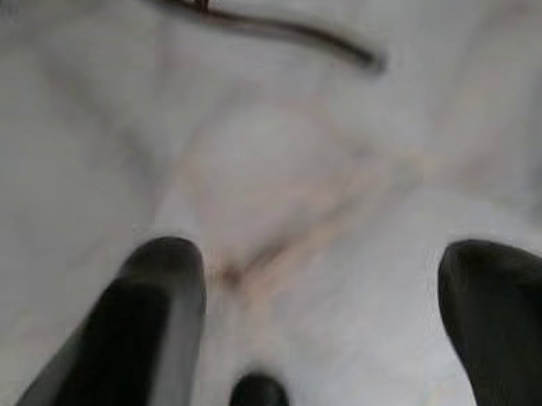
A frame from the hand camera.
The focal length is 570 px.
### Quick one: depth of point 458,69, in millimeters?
740 millimeters

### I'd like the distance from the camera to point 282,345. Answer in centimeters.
64.8 centimeters

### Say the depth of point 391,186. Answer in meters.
0.677 meters

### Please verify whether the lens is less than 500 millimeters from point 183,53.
no

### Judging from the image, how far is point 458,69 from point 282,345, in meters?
0.414 meters

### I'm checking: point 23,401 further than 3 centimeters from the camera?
yes

